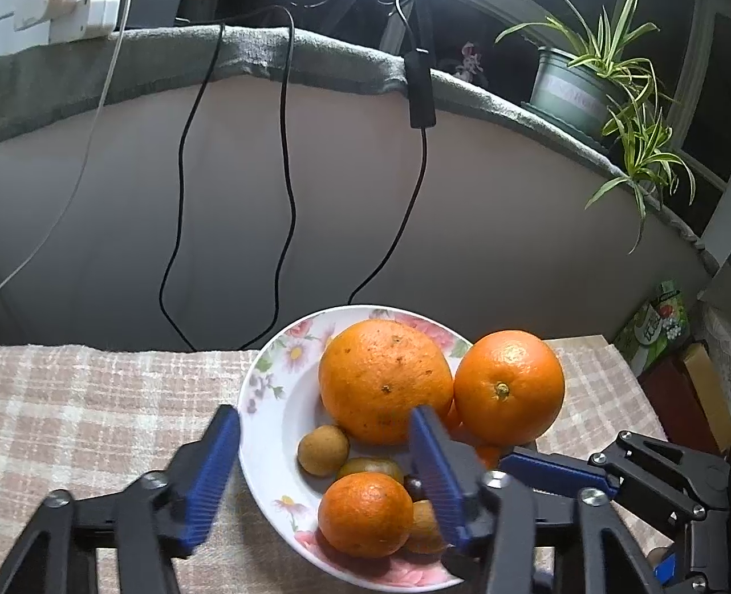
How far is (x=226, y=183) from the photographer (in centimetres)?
27.2

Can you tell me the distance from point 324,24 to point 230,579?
1.117 metres

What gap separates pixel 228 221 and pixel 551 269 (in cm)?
42.6

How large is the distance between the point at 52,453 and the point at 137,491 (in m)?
0.137

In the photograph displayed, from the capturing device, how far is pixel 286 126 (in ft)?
0.839

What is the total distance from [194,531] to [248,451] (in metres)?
0.086

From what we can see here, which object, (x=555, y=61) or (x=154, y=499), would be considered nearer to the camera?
(x=154, y=499)

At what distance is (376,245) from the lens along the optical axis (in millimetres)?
359

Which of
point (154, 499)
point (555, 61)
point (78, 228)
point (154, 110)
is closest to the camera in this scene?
point (154, 499)

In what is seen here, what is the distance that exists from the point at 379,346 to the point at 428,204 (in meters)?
0.214

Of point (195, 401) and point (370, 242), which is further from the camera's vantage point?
point (370, 242)

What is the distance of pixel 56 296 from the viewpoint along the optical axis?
28.2 cm

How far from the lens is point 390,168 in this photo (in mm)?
306

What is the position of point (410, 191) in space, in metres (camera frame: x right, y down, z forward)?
(0.044, -0.101, 0.327)

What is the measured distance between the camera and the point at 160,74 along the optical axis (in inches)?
7.60

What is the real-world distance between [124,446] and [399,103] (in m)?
0.316

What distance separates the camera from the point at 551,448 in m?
0.229

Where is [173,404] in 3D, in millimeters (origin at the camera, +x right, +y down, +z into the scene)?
(-110, 61, 173)

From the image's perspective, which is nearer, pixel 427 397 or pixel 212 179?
pixel 427 397

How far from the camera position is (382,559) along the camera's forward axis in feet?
0.407

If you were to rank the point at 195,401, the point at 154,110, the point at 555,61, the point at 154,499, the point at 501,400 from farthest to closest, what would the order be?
the point at 555,61, the point at 154,110, the point at 195,401, the point at 501,400, the point at 154,499

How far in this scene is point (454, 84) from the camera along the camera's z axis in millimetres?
265

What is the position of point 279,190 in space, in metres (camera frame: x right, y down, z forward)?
(-0.074, -0.094, 0.291)
